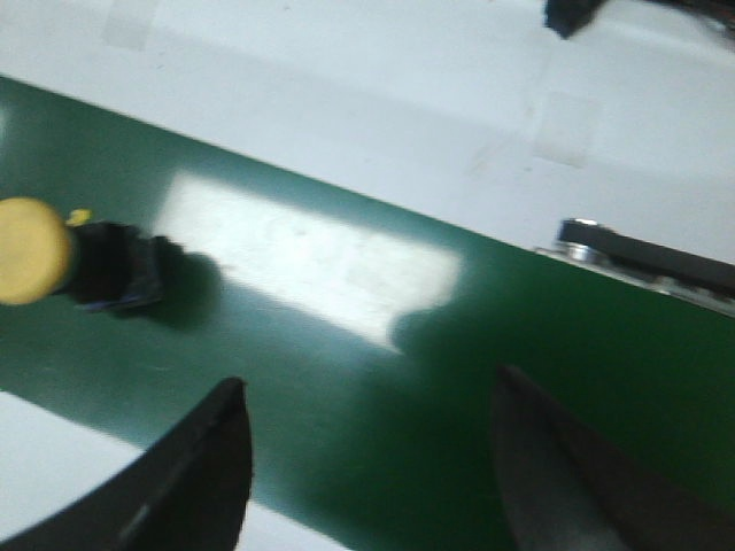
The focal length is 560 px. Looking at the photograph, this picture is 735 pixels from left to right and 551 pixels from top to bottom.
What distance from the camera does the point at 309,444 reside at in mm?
248

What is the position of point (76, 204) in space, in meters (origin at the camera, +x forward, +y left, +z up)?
(0.277, 0.140, 0.028)

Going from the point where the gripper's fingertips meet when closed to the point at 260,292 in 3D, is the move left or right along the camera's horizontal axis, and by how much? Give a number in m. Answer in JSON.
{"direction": "left", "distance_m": 0.051}

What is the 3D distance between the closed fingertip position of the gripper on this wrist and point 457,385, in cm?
13.4

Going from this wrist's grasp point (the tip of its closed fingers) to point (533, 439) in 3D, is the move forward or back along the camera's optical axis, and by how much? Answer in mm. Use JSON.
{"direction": "back", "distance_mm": 27}

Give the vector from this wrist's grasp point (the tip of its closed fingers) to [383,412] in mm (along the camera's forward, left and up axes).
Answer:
(130, -5, -33)

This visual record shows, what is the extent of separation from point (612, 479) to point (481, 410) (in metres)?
0.171

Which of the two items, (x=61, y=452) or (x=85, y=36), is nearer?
(x=61, y=452)

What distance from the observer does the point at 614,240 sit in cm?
26.2

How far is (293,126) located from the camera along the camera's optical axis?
0.342 m

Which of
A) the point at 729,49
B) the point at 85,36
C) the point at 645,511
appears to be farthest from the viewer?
the point at 85,36

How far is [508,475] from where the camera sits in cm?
9.5

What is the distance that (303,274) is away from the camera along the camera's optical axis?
258 mm

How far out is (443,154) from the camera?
328mm

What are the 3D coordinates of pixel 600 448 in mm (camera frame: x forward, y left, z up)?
(84, -35, -27)

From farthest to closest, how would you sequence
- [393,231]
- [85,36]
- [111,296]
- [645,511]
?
[85,36]
[393,231]
[111,296]
[645,511]

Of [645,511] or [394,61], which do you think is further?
[394,61]

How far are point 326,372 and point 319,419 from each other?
0.81 inches

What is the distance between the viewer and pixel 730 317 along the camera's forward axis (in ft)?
0.762

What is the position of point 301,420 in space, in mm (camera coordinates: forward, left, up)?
(250, 28, -70)

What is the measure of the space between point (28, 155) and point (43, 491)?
0.196m

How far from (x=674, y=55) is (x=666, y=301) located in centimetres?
16.4

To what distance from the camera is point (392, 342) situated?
0.818 feet

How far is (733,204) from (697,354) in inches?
4.59

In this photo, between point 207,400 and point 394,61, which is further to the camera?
point 394,61

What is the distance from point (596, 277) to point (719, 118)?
0.147 meters

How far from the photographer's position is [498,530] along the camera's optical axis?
234mm
